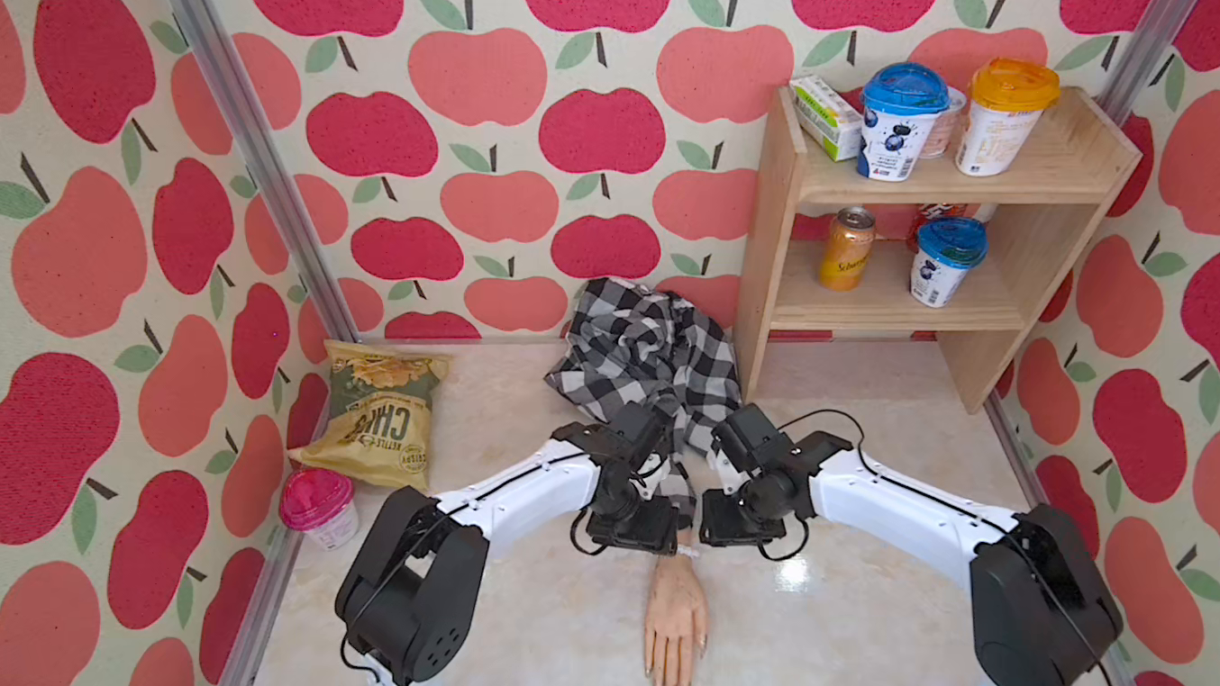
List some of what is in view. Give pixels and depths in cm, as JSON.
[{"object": "yellow green chips bag", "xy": [379, 400], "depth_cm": 104.1}, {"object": "red white item behind cup", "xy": [982, 212], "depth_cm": 106.5}, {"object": "orange soda can", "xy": [849, 237], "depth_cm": 93.2}, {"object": "wooden two-tier shelf", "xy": [1063, 168], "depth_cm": 82.9}]
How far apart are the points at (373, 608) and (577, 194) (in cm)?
74.0
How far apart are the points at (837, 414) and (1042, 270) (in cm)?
40.3
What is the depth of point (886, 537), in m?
0.59
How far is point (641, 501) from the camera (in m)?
0.81
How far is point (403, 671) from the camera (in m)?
0.50
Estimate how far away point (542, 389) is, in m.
1.15
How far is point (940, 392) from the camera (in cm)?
117.0
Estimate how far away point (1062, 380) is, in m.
1.02
